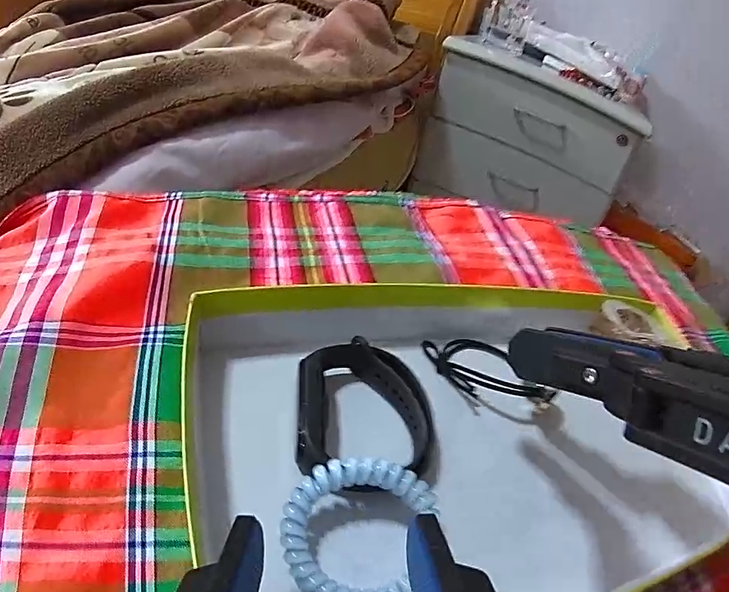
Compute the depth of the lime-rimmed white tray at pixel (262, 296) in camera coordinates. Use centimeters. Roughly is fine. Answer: 20
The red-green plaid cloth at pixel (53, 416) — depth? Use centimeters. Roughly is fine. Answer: 16
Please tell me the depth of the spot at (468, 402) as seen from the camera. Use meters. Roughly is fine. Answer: 0.21
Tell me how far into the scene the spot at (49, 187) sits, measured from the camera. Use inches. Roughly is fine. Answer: 13
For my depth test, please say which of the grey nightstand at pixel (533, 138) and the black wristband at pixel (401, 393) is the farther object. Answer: grey nightstand
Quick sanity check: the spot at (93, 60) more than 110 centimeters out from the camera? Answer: No.
